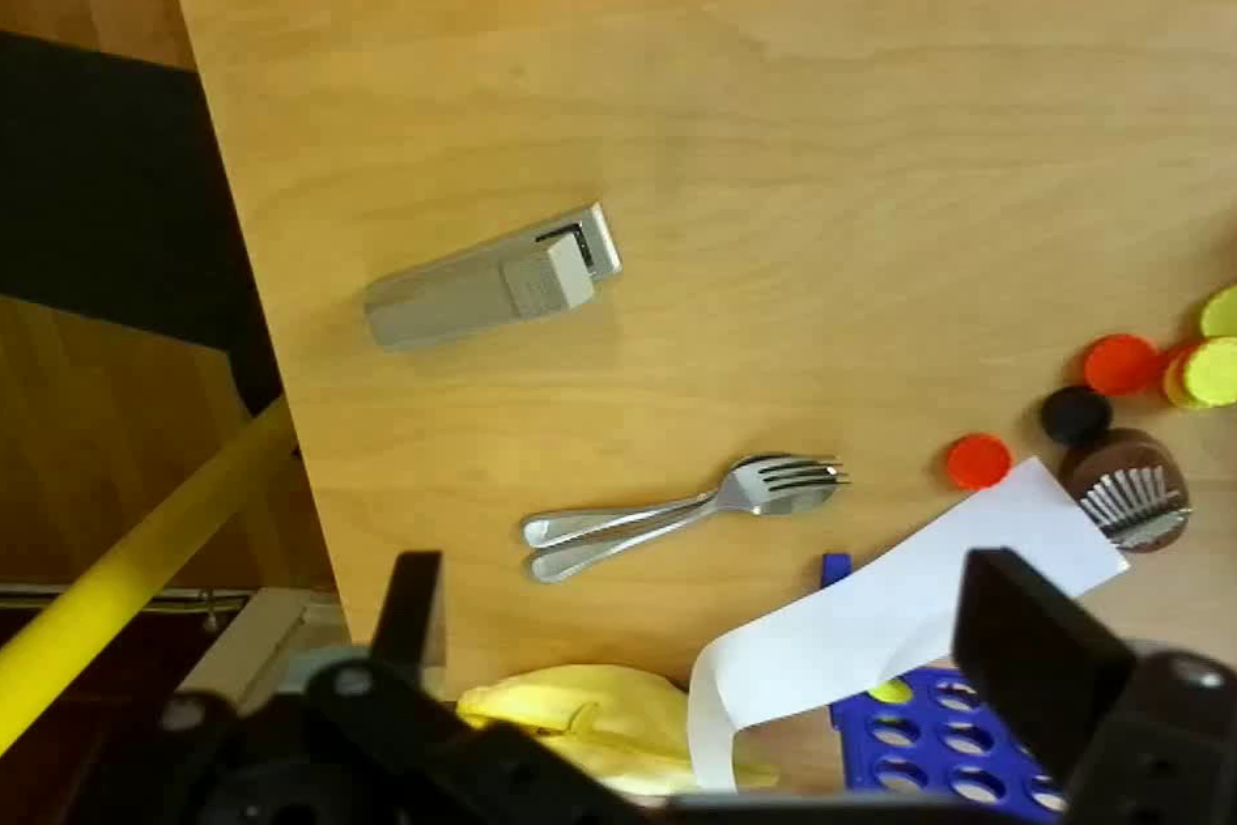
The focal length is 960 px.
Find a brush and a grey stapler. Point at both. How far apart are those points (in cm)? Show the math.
Brush: pixel (1129, 493), depth: about 48.1 cm
Grey stapler: pixel (480, 283), depth: about 48.8 cm
Offset across the image: about 34.2 cm
Depth offset = 48.8 - 48.1 = 0.7 cm
Distance = sqrt(offset across the image^2 + depth offset^2) = sqrt(34.2^2 + 0.7^2) = 34.2 cm
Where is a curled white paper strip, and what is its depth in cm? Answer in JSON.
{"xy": [900, 603], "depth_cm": 52.6}
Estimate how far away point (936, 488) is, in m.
0.527
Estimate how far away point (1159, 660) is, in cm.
11.9
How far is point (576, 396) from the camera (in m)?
0.550
